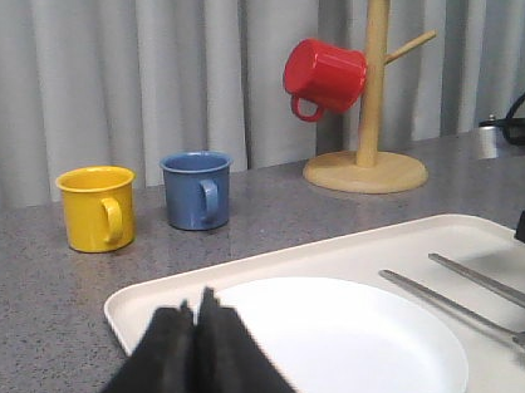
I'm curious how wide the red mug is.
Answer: 93 mm
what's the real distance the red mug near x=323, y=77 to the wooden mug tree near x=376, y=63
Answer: 88 mm
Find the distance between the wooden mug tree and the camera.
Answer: 735 mm
